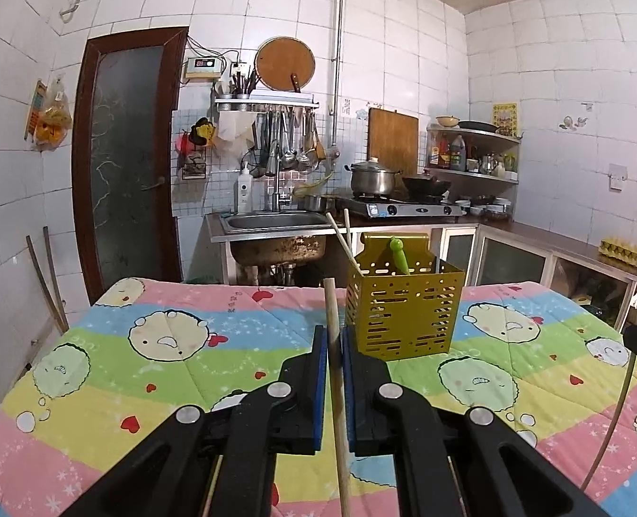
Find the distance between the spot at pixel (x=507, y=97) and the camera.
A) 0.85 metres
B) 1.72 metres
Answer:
B)
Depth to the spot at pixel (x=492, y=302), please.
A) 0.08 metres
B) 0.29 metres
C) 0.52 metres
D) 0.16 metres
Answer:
C)
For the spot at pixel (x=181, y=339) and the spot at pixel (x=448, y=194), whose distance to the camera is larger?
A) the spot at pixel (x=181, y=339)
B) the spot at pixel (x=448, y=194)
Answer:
B)
